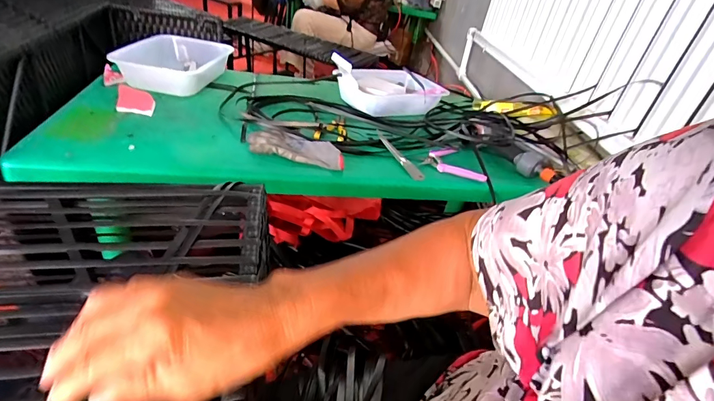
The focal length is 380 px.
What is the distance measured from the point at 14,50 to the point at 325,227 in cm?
76.5

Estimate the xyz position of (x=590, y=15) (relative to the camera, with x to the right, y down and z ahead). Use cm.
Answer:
(65.7, -52.1, 108.0)

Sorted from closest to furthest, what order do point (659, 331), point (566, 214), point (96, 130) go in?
point (659, 331) < point (566, 214) < point (96, 130)

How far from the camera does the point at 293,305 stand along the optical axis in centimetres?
25.2

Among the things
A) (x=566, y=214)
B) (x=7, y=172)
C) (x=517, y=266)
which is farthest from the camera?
(x=7, y=172)

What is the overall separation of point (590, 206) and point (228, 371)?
23.2 cm

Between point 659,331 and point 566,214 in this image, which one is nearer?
point 659,331

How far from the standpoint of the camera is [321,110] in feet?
3.113

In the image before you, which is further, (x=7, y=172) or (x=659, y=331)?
(x=7, y=172)

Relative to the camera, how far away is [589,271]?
0.697ft

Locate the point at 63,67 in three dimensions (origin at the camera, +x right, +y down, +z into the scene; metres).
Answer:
(-0.627, -0.284, 0.821)

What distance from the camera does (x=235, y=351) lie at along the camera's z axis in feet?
0.732

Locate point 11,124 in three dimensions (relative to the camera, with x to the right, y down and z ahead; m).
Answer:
(-0.589, -0.130, 0.654)

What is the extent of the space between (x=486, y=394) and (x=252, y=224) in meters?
0.279

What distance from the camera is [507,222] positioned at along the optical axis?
0.290m

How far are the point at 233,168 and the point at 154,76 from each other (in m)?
0.396

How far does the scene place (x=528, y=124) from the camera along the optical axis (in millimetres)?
995

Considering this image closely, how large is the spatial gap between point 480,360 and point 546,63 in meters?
1.105

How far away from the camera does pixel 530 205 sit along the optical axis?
0.278 metres

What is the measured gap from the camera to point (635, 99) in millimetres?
836

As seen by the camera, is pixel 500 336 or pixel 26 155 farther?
pixel 26 155

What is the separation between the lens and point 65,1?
0.897m

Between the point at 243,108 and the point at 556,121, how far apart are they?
0.762 metres
